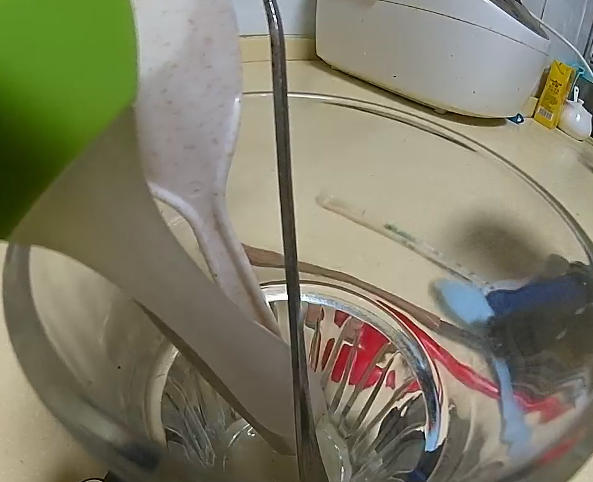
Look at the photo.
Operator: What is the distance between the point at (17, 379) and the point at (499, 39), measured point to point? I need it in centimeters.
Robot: 49.8 cm
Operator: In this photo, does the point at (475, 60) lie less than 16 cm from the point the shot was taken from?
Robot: no
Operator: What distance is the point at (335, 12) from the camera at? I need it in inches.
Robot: 18.4 in
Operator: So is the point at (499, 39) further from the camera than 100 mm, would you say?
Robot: yes
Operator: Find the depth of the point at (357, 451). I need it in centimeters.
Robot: 12.0 cm
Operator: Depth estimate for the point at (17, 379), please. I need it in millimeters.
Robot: 126 mm
